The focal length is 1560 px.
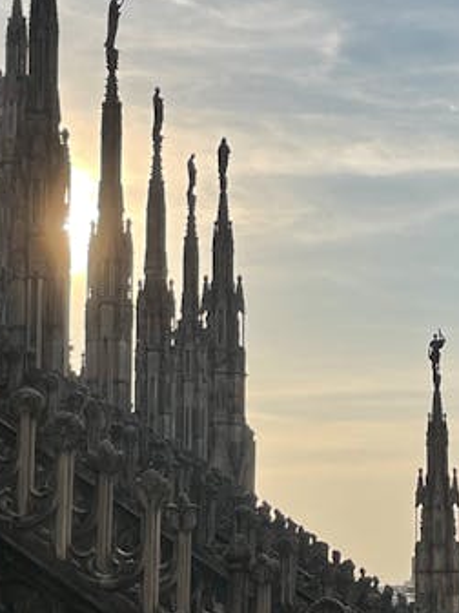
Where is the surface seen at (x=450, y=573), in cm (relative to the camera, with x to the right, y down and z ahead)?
(664, 800, 4624)

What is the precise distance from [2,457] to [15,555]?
9.78 feet

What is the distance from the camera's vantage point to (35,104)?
29.1m

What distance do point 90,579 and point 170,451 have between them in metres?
19.3

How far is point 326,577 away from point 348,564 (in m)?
3.83

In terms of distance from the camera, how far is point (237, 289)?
62.1 m

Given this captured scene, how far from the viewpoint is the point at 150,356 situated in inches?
1961

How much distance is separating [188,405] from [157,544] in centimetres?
4991

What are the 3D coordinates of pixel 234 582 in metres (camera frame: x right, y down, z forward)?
(0.02, 1.35, 7.54)

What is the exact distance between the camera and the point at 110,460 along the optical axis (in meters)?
8.14

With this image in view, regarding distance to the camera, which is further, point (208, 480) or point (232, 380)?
point (232, 380)

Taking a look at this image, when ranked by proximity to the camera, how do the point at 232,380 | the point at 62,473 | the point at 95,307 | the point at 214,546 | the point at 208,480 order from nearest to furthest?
the point at 62,473 → the point at 214,546 → the point at 208,480 → the point at 95,307 → the point at 232,380

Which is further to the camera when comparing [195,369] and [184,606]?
[195,369]

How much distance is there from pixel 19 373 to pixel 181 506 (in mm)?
8415

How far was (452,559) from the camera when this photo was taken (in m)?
46.6

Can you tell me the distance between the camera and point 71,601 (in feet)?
24.1

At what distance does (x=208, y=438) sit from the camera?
53.4 metres

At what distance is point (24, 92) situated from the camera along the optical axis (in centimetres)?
3016

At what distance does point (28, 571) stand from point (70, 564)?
203 mm

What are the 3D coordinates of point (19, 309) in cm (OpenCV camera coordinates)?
(-385, 6, 2869)

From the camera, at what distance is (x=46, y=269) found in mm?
28649

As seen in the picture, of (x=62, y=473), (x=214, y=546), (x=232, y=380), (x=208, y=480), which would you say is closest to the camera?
(x=62, y=473)

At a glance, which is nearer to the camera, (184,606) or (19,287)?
(184,606)
